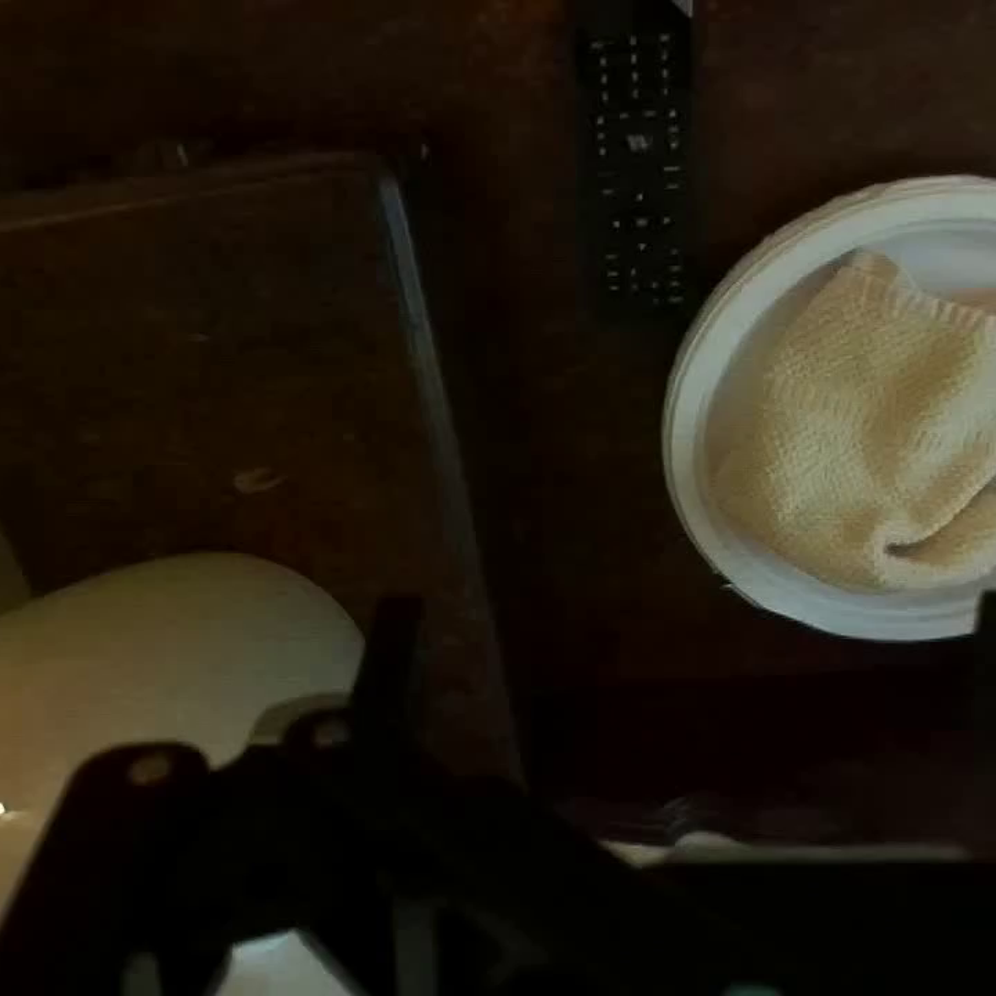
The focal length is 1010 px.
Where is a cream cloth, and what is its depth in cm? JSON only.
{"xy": [905, 382], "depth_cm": 49.9}
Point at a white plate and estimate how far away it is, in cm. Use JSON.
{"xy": [980, 233], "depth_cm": 48.2}
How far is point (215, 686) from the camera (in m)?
0.401
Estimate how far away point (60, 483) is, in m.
0.496
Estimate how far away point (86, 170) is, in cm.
53.6
